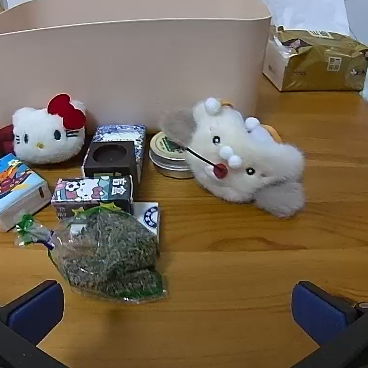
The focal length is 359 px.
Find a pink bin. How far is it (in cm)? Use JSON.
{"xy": [114, 57], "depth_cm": 26.9}
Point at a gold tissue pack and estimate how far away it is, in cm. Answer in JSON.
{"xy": [320, 64], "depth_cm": 39.6}
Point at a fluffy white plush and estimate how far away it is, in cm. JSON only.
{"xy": [243, 157], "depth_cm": 24.1}
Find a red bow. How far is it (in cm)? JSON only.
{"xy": [75, 118], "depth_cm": 27.9}
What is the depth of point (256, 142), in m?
0.24
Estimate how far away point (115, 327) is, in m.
0.19
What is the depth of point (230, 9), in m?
0.40
